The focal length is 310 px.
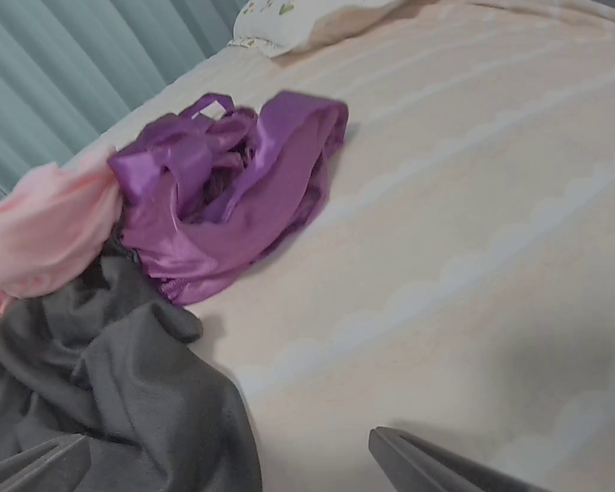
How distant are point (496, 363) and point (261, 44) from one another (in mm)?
729

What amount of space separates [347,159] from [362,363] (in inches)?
5.84

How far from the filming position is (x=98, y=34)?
0.947 metres

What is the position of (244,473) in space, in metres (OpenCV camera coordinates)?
(-0.019, 0.086, 0.096)

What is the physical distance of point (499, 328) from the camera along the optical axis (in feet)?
0.382

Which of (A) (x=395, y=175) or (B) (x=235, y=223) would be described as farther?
(A) (x=395, y=175)

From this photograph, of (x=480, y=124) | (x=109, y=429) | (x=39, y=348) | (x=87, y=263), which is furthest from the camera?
(x=480, y=124)

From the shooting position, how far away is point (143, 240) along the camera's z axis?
0.540 feet

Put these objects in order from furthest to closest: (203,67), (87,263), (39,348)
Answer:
(203,67)
(87,263)
(39,348)

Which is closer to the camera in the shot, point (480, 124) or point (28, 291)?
point (28, 291)

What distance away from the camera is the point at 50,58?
2.949ft

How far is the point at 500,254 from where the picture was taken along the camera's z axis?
139mm

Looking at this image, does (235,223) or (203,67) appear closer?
(235,223)

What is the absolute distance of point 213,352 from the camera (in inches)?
5.82

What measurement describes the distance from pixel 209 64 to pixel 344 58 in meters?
0.622

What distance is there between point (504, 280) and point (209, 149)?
0.172 metres

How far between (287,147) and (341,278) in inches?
3.35

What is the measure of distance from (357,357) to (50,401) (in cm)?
16.2

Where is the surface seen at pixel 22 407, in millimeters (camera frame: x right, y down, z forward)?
(-174, 101, 121)

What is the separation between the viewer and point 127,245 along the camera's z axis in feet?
0.584

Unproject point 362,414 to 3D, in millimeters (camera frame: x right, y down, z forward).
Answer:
(24, 63, 109)

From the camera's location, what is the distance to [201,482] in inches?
3.61

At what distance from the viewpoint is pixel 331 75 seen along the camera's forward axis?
0.354 metres
